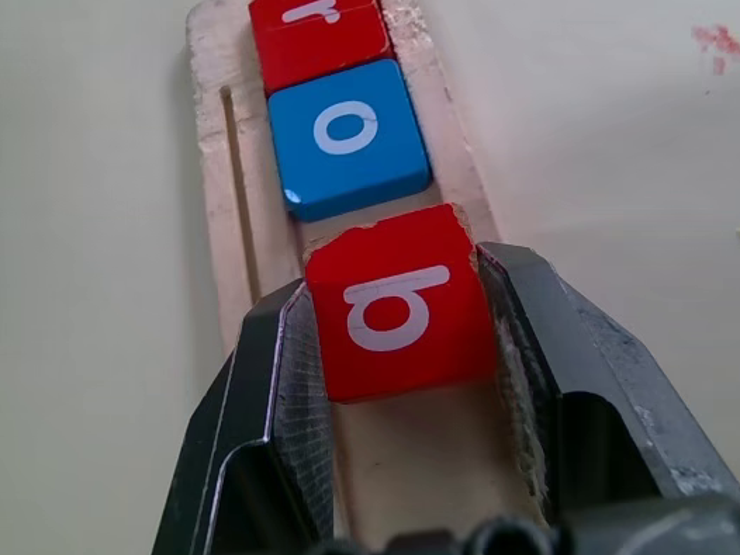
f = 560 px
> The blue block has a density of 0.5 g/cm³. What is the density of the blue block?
0.5 g/cm³
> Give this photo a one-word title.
Letters
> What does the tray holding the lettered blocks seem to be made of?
Pale, unfinished wood
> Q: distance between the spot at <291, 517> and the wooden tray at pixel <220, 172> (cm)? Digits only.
8.3
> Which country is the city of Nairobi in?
Nairobi is in Kenya.
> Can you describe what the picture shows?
A dark gripper is around a red block with a white letter on it, above a pale wooden tray that holds a blue block and another red block.
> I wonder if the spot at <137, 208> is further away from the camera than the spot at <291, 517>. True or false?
true
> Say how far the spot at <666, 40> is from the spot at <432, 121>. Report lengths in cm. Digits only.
6.4
